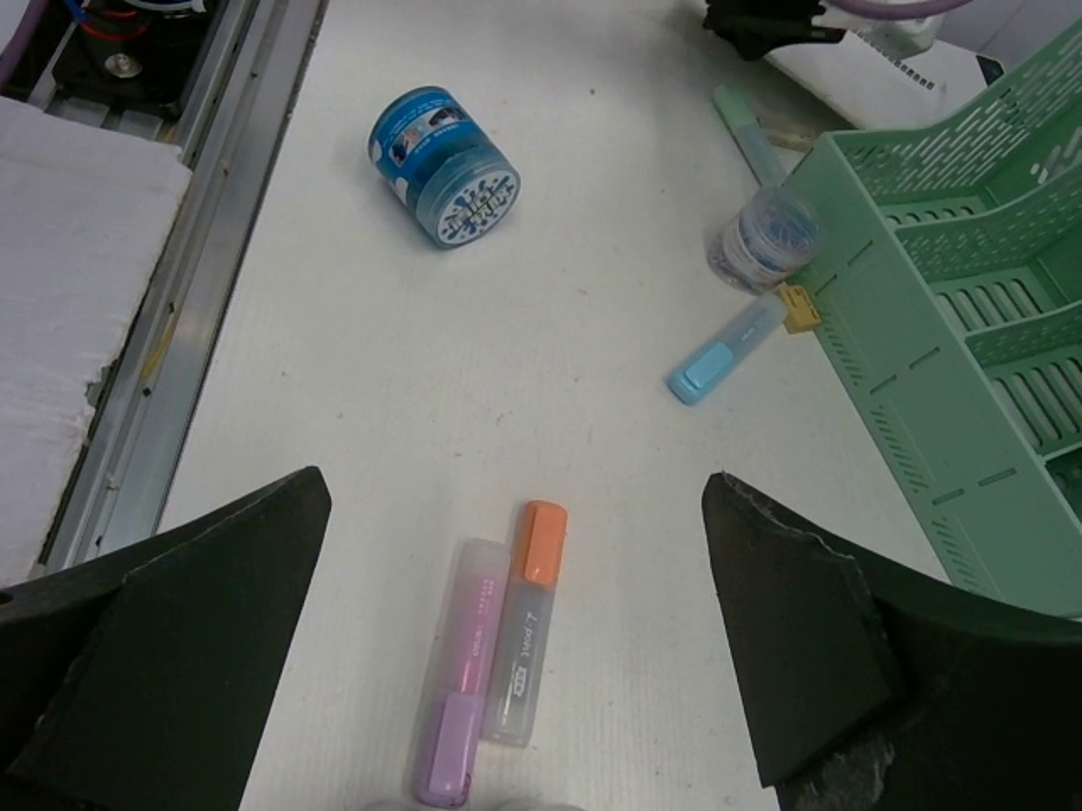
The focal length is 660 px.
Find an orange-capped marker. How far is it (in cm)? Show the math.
Position in the image: (528, 617)
Edges: (504, 743), (546, 502)
Apparent size = √((546 − 504)² + (743 − 502)²) = 245 px
Physical size ≈ 11.5 cm
Distance from the camera = focal length × physical size ÷ apparent size = 660 × 11.5 ÷ 245 = 31.0 cm
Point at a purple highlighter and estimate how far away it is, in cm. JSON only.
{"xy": [459, 678], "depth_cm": 29.9}
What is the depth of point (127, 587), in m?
0.083
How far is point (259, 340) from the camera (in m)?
0.357
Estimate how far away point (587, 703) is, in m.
0.323
